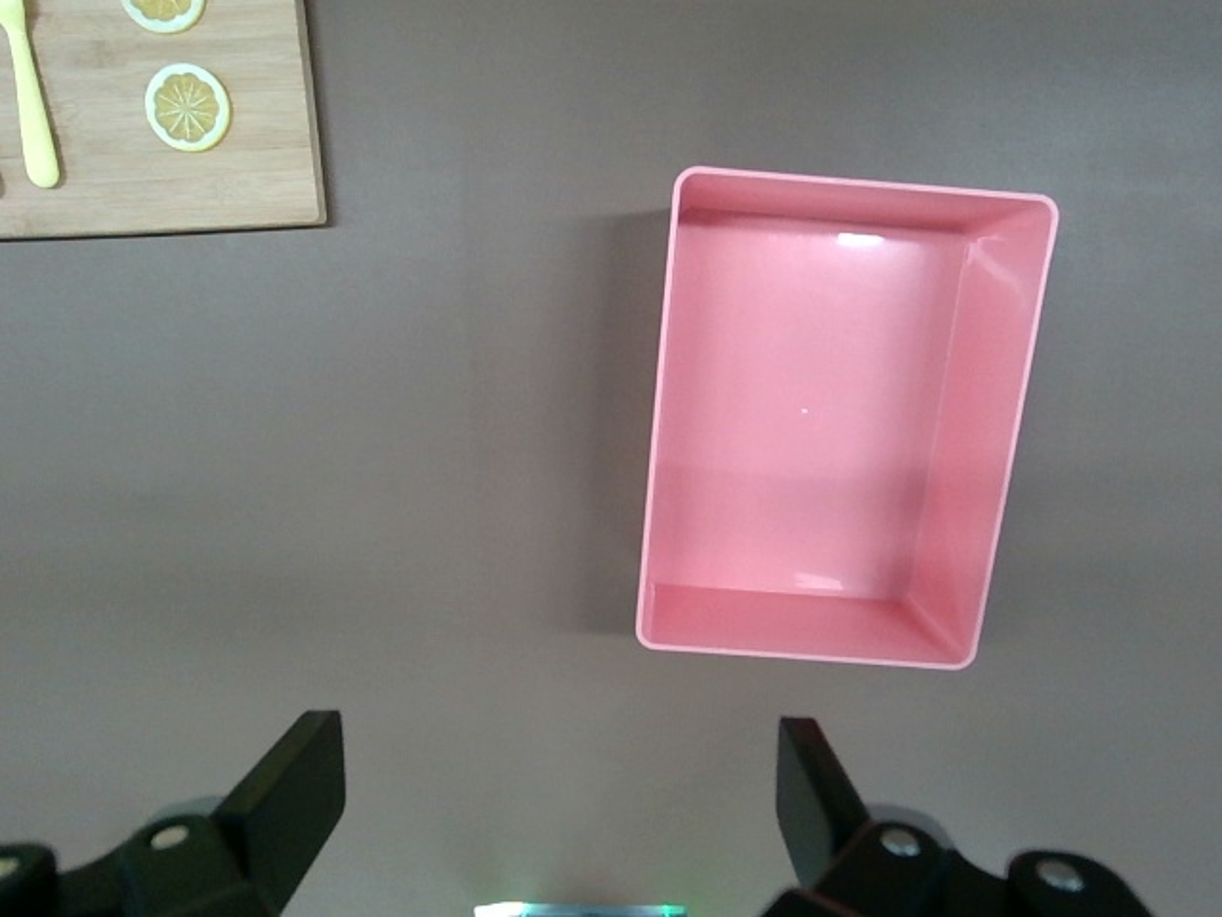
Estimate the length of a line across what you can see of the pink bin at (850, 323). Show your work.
Real span ≈ 25.4 cm
Edge pixels: (655, 405), (1014, 437)
Span in the image = √((1014 − 655)² + (437 − 405)²) = 360 px
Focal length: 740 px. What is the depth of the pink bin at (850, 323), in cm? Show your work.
Distance from the camera = focal length × real span / span in the image = 740 × 25.4 / 360 = 52.2 cm
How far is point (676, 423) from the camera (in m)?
0.58
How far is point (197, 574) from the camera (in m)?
0.61
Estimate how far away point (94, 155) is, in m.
0.53
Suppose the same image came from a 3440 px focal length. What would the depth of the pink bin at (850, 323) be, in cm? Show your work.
Distance from the camera = focal length × real span / span in the image = 3440 × 25.4 / 360 = 242.7 cm
